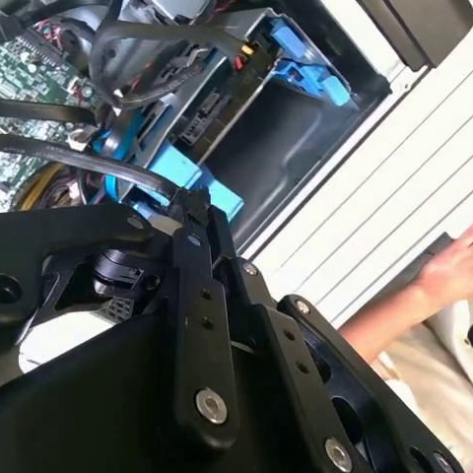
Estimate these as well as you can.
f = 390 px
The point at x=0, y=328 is 27.8 centimetres above the table.
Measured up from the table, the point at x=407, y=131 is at 0.0 centimetres.
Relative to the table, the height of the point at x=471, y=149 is 0.0 centimetres.
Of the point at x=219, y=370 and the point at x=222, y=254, the point at x=222, y=254 is lower.
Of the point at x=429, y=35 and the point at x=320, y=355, the point at x=429, y=35 is lower.
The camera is 33.1 centimetres above the table.
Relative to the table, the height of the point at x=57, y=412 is 29.0 centimetres.
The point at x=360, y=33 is 16.5 centimetres above the table.
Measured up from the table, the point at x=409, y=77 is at 16.5 centimetres.
